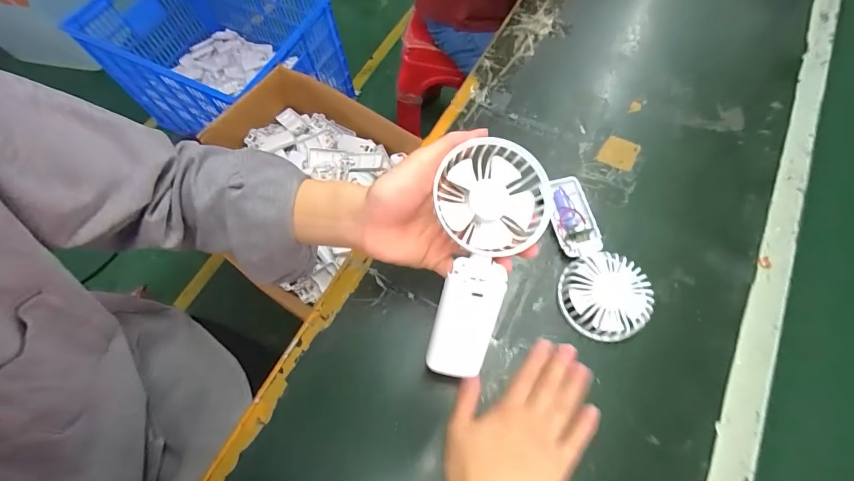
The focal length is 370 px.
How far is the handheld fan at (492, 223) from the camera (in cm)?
28.8
